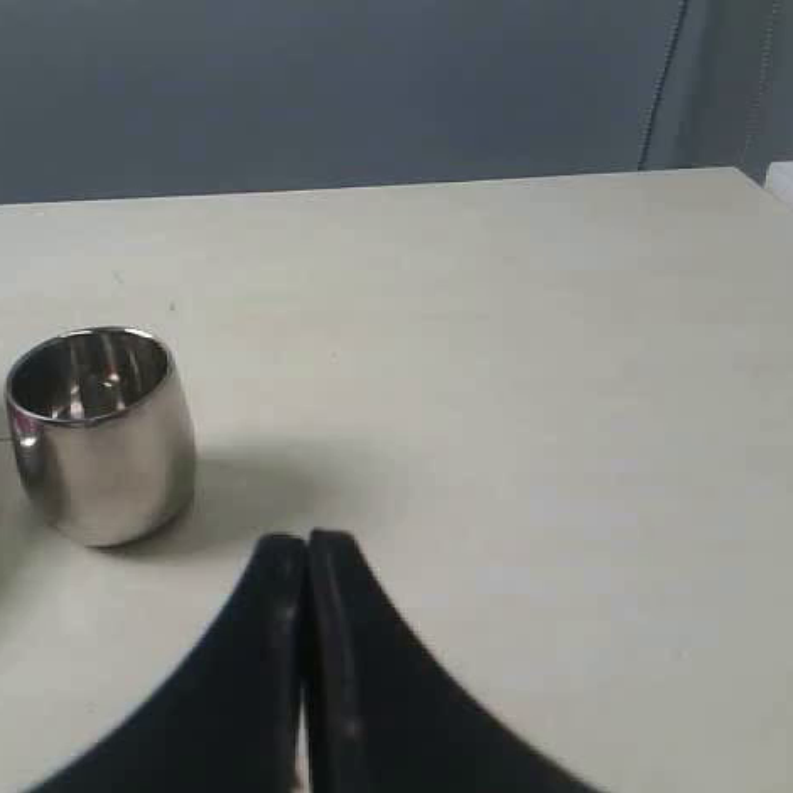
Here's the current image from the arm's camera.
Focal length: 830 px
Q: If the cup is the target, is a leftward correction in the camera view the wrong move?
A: No.
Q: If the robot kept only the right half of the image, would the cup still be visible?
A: No.
